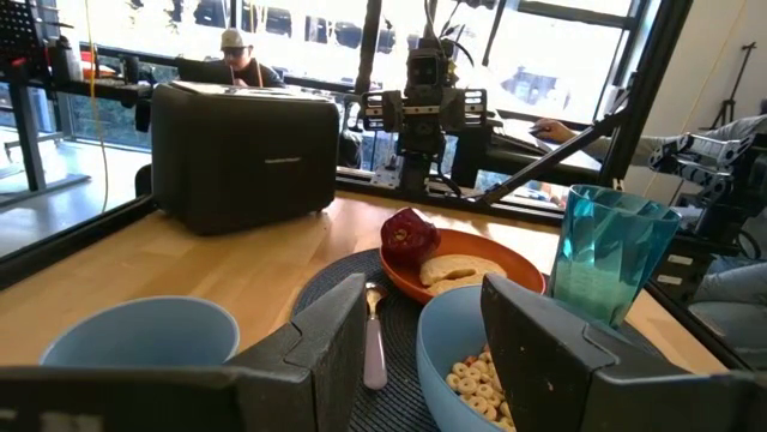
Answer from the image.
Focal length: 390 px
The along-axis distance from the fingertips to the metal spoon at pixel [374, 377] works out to 0.148 m.
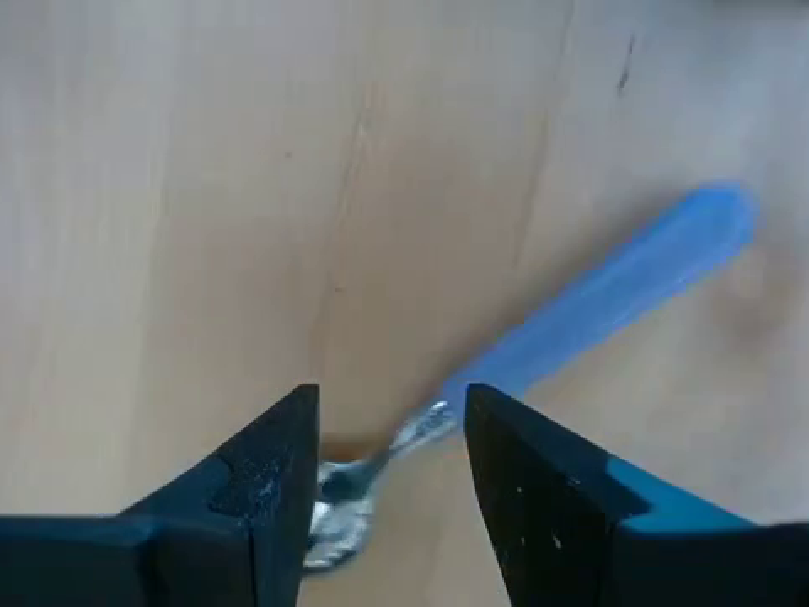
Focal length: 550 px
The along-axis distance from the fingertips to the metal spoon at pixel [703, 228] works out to 0.040 m.
